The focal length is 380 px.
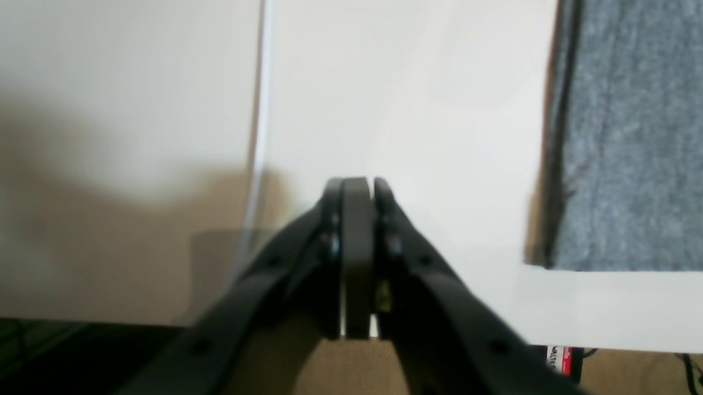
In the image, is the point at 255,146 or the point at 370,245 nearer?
the point at 370,245

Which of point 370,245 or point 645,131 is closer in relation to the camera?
point 370,245

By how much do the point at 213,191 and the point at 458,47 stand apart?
0.117m

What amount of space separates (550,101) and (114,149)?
0.186 meters

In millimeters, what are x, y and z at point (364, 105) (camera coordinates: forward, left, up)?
(153, -5, 36)

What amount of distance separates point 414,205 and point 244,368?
0.106 m

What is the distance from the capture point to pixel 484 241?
6.04 inches

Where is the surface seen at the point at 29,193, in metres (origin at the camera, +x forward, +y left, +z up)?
(0.185, 0.157, 0.002)

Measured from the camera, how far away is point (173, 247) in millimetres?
179

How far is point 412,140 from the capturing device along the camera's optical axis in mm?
152

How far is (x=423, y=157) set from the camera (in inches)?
5.99

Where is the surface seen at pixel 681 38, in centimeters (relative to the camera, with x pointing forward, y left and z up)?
(13.3, -11.5, 5.5)

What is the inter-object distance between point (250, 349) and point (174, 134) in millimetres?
133

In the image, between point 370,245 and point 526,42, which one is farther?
point 526,42

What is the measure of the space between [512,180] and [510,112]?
0.083 feet

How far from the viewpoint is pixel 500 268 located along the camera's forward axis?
0.154m

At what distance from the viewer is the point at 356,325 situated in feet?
0.317

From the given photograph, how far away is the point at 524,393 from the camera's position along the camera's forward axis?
5.3 centimetres

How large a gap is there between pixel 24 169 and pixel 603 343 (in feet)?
0.899

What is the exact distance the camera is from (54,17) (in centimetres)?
17.1

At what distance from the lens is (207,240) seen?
0.576 feet
